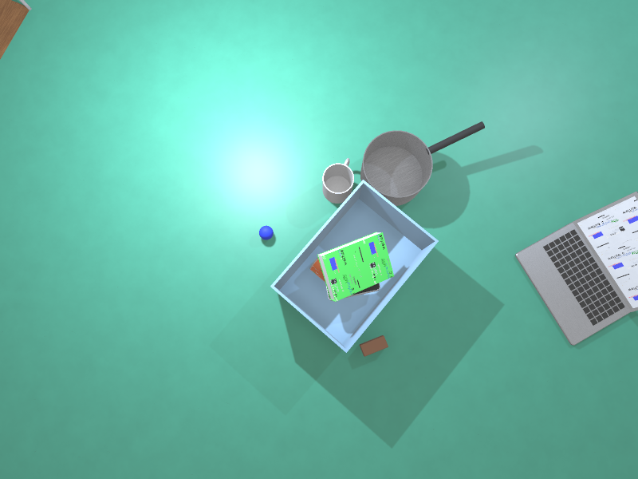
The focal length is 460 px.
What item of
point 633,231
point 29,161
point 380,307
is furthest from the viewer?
point 29,161

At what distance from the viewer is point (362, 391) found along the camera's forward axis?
1321mm

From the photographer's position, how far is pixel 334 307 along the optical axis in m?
1.359

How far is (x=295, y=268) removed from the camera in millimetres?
1324

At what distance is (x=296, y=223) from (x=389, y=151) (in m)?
0.368

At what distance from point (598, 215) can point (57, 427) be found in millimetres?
1665

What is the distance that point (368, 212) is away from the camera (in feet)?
4.610

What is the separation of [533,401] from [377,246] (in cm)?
63.5

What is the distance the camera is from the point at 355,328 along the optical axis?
1348 millimetres

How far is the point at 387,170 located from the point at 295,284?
0.450 meters

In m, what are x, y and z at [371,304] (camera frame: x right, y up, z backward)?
(0.154, -0.192, -1.359)

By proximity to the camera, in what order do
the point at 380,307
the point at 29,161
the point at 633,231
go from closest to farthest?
1. the point at 380,307
2. the point at 633,231
3. the point at 29,161

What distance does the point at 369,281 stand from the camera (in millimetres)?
1254

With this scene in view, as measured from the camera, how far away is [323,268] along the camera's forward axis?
1.221 metres

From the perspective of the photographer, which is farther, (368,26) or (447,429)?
(368,26)

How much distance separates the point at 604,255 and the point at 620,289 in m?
0.109

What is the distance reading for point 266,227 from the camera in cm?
136.3

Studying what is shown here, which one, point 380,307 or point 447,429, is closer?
point 380,307

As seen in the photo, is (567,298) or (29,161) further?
(29,161)

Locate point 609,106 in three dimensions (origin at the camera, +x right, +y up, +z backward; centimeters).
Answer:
(92.0, 42.0, -145.8)

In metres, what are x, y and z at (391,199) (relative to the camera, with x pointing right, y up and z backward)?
(0.207, 0.116, -1.324)

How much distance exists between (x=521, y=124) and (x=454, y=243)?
0.443 metres

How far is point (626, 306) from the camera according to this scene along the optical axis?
1.343 m
